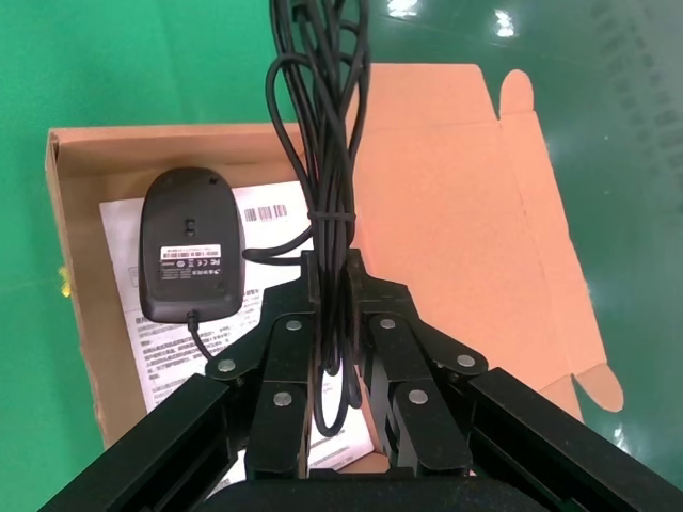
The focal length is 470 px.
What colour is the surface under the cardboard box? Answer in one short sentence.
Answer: The surface is green.
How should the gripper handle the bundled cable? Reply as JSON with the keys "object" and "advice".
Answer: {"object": "bundled cable", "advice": "Hold the bundle gently but firmly near its tie, and move it slowly so the cable is not pulled tight or snagged."}
Quick check: how far is pixel x=193, y=280 from the small black oval computer mouse at x=191, y=245?
Answer: 2.0 cm
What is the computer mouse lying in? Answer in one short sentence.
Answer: The mouse is lying in an open cardboard box.
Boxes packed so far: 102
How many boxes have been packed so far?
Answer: 102 boxes
